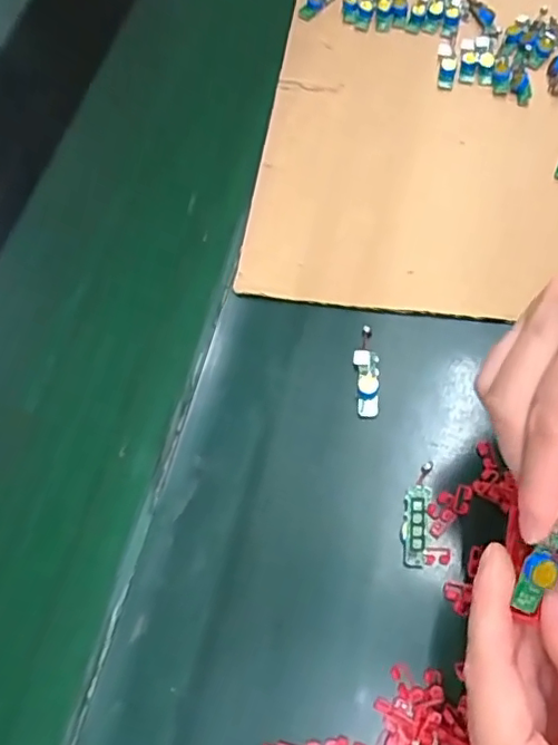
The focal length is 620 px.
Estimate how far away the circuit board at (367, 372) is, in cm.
34.4
